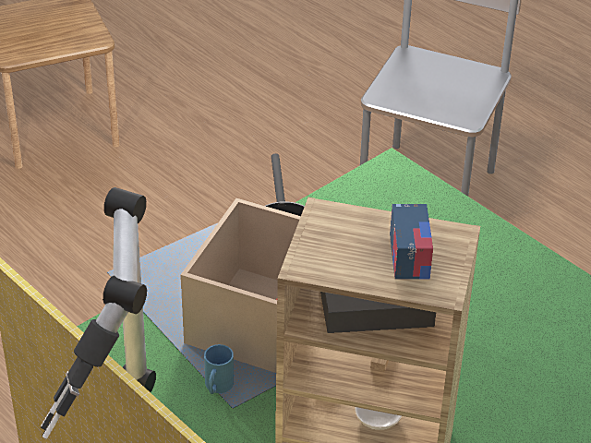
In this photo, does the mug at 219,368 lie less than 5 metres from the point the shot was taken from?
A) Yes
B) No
A
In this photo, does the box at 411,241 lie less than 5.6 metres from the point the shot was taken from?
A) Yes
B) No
A
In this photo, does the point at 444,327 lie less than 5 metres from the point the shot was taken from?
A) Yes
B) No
A
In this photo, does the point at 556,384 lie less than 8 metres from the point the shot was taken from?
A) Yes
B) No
A
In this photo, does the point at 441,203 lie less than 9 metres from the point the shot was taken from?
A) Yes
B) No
A
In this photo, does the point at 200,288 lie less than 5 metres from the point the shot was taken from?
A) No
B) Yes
B
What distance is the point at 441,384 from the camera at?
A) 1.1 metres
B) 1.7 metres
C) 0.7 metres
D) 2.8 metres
D
